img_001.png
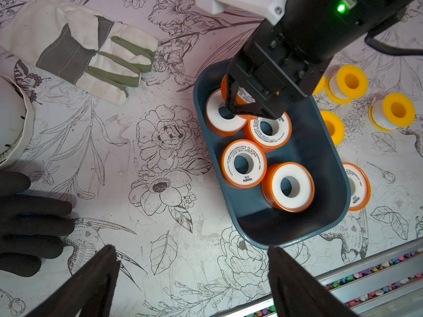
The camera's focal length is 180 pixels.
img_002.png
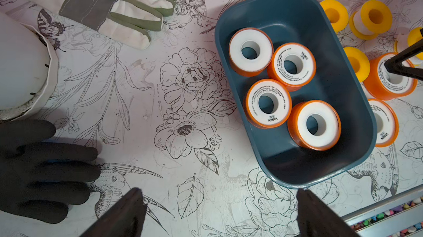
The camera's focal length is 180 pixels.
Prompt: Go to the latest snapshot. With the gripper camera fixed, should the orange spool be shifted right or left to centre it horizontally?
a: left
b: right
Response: a

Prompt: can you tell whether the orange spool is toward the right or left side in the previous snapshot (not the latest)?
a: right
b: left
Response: a

